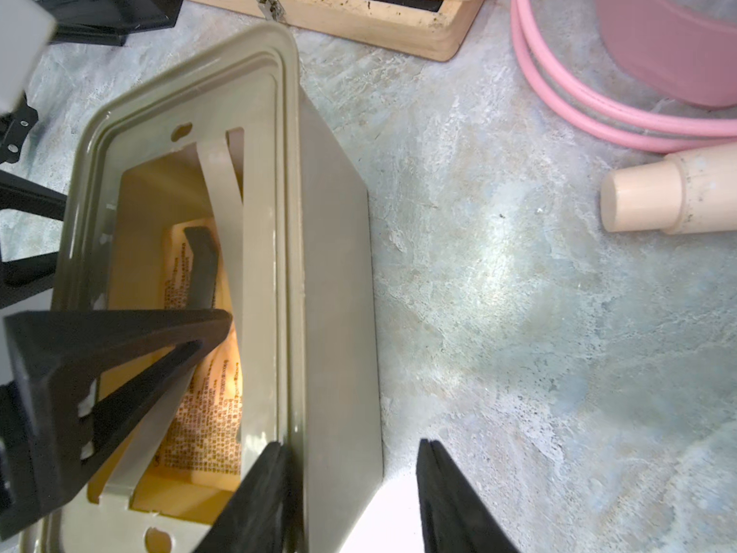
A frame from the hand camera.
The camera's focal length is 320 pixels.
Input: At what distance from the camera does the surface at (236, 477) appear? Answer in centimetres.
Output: 12.7
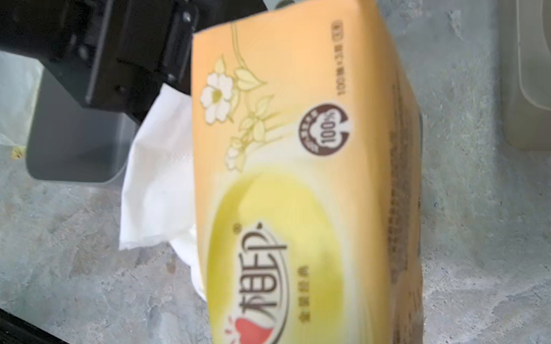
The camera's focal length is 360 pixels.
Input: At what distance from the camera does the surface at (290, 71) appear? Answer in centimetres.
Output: 7.3
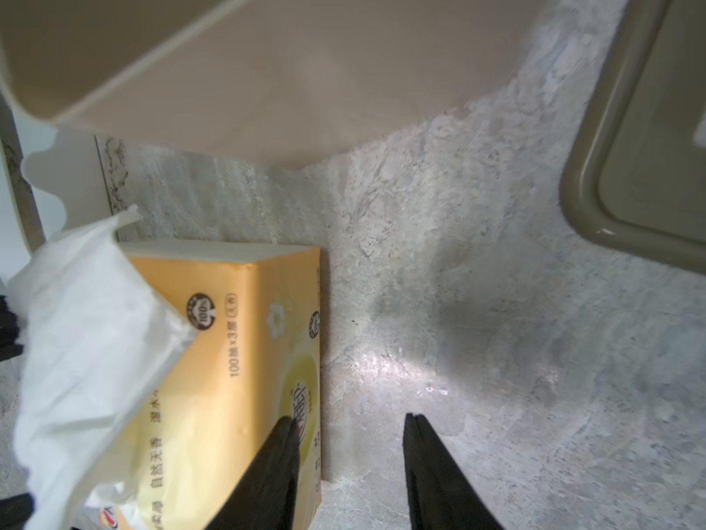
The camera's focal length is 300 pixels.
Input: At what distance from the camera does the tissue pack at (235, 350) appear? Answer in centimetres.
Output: 9.7
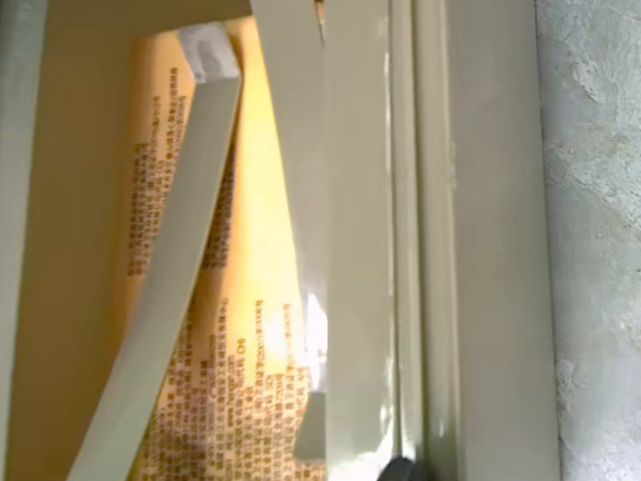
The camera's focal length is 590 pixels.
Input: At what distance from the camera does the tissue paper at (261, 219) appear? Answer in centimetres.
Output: 13.7
